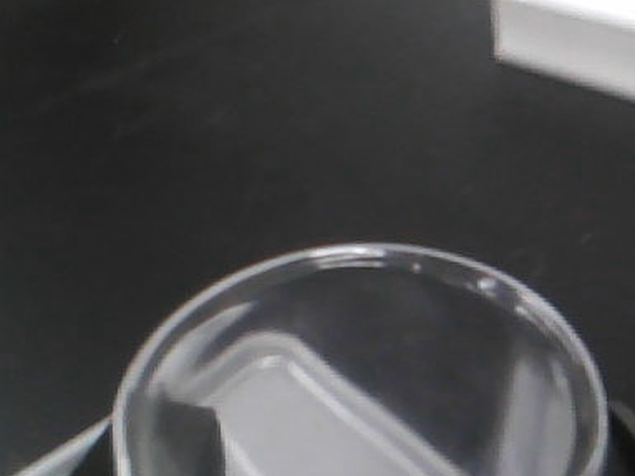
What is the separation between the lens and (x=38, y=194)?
42.3 cm

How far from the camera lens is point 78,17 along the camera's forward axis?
62.0 cm

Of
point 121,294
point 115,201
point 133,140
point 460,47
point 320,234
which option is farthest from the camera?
point 460,47

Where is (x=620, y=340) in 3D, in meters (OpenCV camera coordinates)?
(0.120, 0.041, 0.319)

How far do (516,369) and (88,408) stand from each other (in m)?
0.226

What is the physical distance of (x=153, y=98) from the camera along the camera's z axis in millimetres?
509

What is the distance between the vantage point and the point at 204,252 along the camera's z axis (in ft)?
1.238

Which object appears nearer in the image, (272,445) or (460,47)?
(272,445)

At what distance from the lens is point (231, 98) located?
1.657ft

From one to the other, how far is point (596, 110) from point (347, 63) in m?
0.162

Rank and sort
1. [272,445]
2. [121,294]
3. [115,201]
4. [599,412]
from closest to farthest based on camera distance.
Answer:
[599,412]
[272,445]
[121,294]
[115,201]

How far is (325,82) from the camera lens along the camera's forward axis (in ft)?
1.704

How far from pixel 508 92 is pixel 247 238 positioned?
8.08 inches

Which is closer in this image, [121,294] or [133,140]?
[121,294]

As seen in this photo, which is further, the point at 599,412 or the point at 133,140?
the point at 133,140

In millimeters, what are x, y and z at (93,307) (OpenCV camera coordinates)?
(-93, 29, 350)

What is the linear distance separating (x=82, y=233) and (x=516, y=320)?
0.317 m

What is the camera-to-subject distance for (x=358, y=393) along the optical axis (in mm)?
126

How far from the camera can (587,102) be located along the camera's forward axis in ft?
1.580

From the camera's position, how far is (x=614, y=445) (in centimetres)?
9.4

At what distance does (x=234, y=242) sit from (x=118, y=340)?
0.075 m

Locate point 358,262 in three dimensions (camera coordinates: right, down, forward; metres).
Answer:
(0.006, 0.004, 0.119)

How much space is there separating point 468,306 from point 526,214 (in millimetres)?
289
